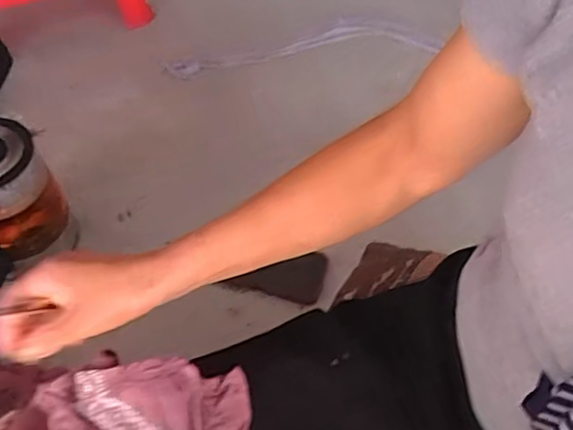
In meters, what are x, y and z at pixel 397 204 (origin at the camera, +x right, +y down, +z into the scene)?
(0.080, -0.007, 0.444)

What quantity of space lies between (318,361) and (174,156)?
600 mm

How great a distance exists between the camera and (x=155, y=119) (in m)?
1.071

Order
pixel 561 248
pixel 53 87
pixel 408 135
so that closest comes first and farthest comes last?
pixel 561 248 < pixel 408 135 < pixel 53 87

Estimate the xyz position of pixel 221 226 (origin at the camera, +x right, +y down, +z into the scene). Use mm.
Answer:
(-46, 8, 444)

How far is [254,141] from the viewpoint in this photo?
1.064 metres

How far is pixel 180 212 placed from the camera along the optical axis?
37.02 inches

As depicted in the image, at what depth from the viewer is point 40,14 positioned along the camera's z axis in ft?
3.633

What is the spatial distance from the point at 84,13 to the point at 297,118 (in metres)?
0.446

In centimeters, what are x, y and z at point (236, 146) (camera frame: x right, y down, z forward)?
(-8.6, -11.8, 106.9)

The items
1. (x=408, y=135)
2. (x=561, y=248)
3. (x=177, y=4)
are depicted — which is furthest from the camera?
(x=177, y=4)

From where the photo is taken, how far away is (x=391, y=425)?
48.3 centimetres

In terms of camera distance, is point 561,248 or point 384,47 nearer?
point 561,248

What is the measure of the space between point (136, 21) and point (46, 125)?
0.985 feet

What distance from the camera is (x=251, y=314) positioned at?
830 millimetres

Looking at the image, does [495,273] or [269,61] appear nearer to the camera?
[495,273]

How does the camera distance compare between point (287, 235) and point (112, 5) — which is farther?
point (112, 5)

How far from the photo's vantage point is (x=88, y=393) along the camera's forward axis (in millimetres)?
457

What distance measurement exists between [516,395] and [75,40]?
40.47 inches

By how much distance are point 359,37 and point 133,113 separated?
439 mm

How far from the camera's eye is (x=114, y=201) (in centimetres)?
92.9

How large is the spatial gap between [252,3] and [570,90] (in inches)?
44.48

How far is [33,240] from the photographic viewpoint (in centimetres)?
83.2
